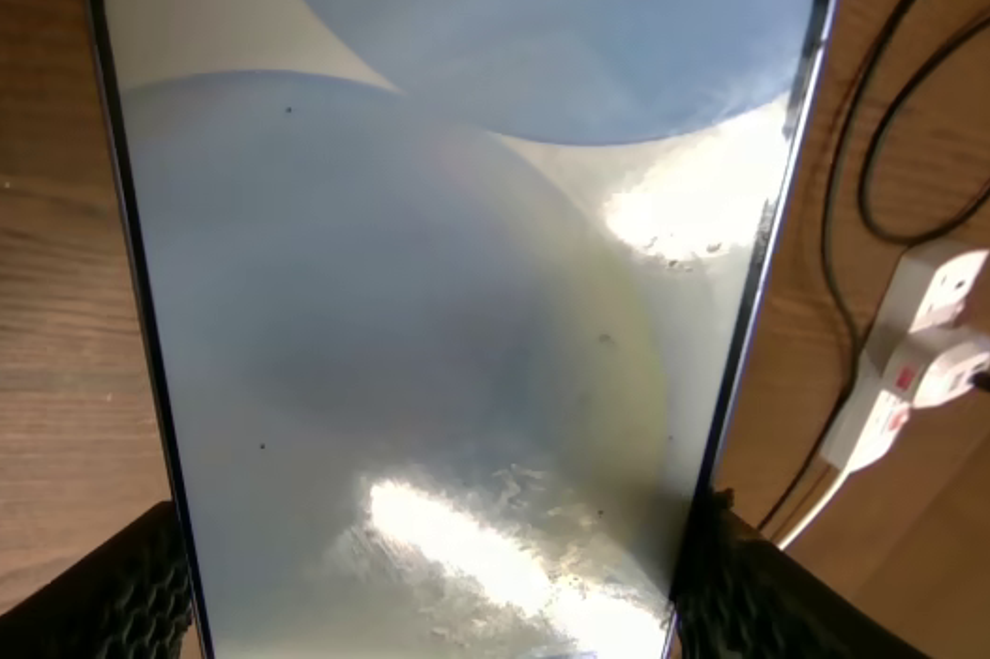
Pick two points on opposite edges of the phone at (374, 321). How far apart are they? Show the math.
Actual span ≈ 7.7 cm
Opposite edges: (141, 321), (752, 321)
Span in pixels = 752 - 141 = 611 px
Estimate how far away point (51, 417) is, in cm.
23.4
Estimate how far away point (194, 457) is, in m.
0.085
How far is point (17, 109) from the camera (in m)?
0.181
